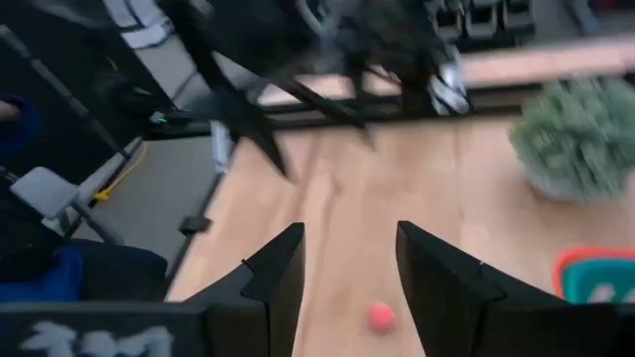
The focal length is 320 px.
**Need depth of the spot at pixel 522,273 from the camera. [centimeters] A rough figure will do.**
~37 centimeters

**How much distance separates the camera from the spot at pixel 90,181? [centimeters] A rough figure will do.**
~209 centimeters

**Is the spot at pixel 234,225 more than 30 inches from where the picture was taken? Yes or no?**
no

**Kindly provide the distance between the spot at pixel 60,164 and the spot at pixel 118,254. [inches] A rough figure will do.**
~59 inches

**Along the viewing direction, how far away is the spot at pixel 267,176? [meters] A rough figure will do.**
~0.59 meters

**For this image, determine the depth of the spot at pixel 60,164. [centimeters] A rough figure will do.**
~196 centimeters

